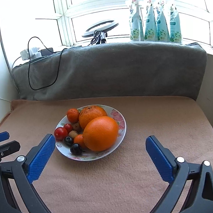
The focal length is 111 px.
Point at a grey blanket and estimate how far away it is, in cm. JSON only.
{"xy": [117, 71], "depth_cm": 31.7}
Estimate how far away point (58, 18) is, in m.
0.80
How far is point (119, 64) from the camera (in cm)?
30.2
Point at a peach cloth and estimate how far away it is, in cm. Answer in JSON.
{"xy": [117, 179], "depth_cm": 16.8}
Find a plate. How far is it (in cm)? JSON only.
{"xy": [121, 124], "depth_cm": 25.4}
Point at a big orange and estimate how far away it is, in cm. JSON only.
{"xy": [101, 134], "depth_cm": 18.7}
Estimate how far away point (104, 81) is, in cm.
34.2
